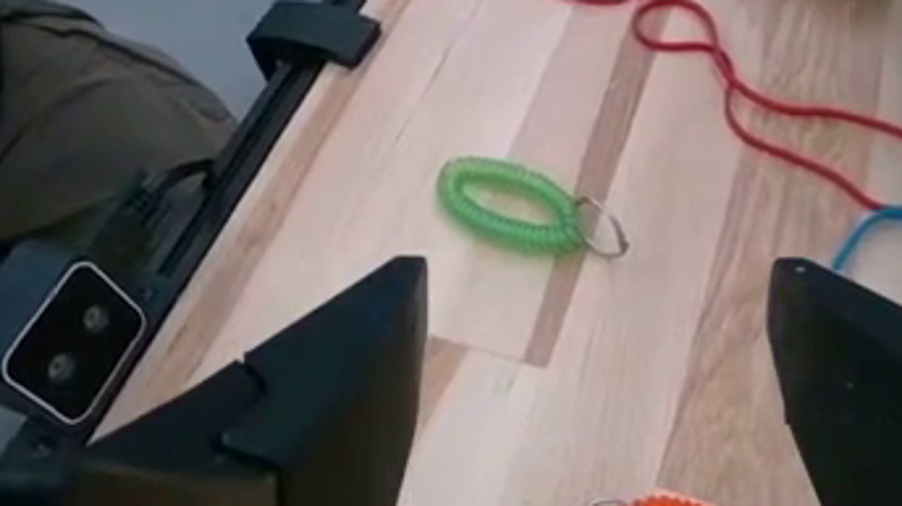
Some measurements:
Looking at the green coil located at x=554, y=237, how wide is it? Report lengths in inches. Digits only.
1.2
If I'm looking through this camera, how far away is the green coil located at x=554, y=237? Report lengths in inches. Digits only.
12.1
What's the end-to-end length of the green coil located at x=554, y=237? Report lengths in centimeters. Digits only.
5.8
